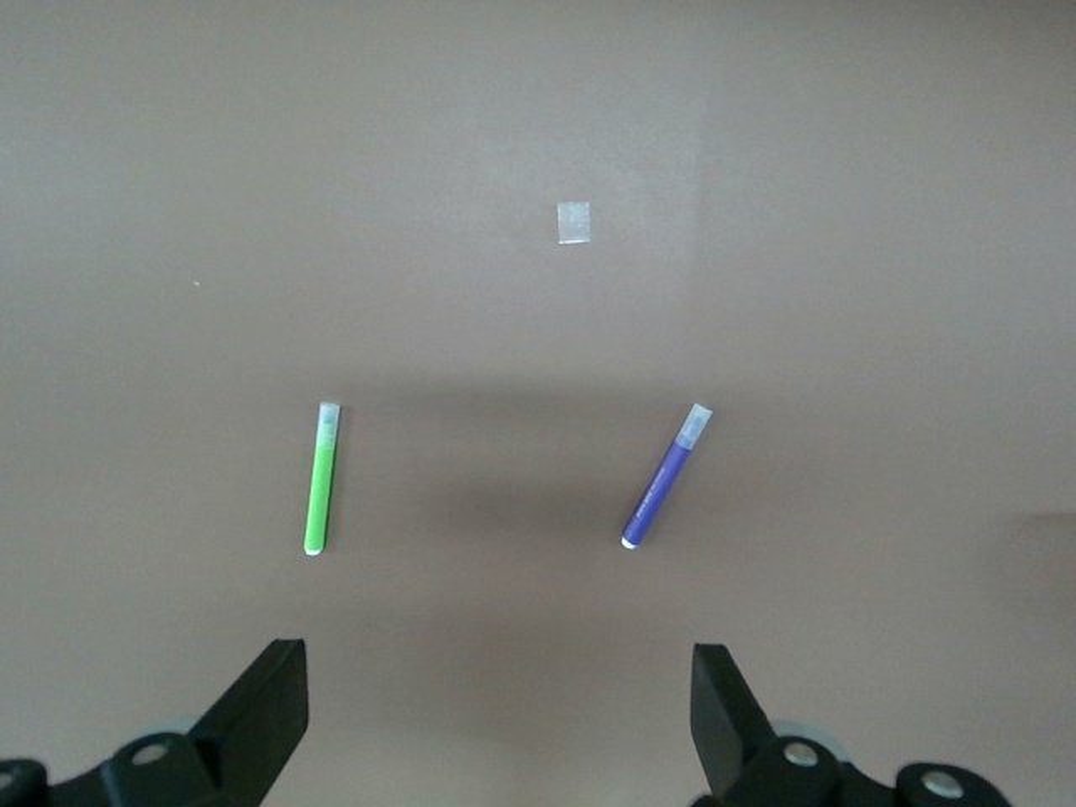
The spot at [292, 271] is 0 millimetres above the work surface.
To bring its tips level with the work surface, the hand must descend 382 millimetres.
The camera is 527 millimetres above the work surface.
